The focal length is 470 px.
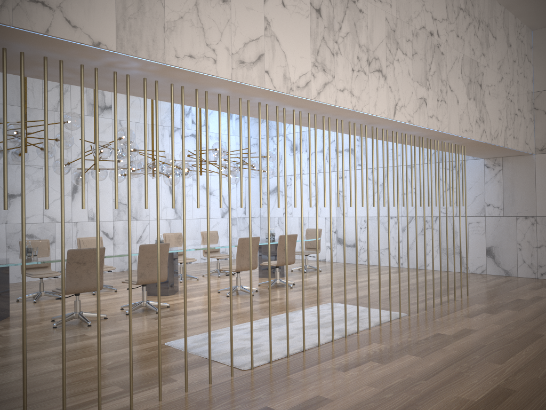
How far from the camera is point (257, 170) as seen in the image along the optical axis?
9.27 metres

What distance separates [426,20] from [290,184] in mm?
8276

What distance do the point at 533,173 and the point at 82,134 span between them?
29.9 feet

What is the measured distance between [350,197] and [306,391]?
238 cm

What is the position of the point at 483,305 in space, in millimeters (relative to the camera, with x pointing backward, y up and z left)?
(-6995, -1479, -3112)

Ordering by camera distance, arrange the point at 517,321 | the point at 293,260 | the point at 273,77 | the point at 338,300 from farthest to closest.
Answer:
the point at 293,260, the point at 338,300, the point at 517,321, the point at 273,77

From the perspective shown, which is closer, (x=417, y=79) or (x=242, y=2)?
(x=242, y=2)

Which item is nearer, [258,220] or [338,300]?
[338,300]

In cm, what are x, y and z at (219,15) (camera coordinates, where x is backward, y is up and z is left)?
(-375, 150, 42)

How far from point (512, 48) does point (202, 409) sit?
27.6ft

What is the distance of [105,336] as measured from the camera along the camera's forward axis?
553cm

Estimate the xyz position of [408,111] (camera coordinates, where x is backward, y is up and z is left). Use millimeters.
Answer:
(-5883, 1164, -1688)

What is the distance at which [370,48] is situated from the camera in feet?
17.4

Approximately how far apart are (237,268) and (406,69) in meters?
4.15

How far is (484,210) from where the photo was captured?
33.5 ft

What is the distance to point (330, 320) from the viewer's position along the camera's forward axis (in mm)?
6115

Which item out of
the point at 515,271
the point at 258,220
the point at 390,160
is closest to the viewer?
the point at 515,271

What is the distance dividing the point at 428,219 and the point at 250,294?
7861 millimetres

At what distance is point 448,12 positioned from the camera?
676 centimetres

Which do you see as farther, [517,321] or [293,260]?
[293,260]

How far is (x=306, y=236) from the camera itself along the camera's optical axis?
1088cm

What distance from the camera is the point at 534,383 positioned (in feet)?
12.7

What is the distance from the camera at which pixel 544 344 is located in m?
4.94
